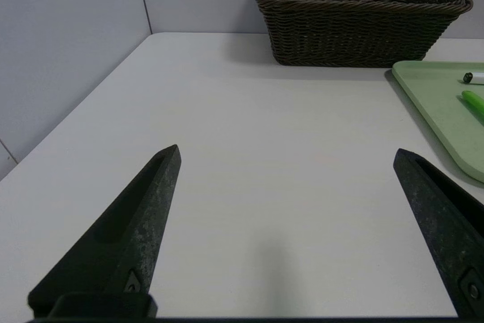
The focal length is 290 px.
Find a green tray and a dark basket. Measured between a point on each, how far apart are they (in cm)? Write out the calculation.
Green tray: pixel (482, 148), depth ~ 29.7 cm
Dark basket: pixel (327, 32), depth ~ 40.8 cm
Difference in the image plane ~ 21.8 cm
Depth difference = 40.8 - 29.7 = 11.1 cm
Total distance = sqrt(difference in the image plane**2 + depth difference**2) = sqrt(21.8**2 + 11.1**2) = 24.5 cm
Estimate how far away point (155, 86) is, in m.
0.405
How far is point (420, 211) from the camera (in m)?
0.106
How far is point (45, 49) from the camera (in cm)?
31.8
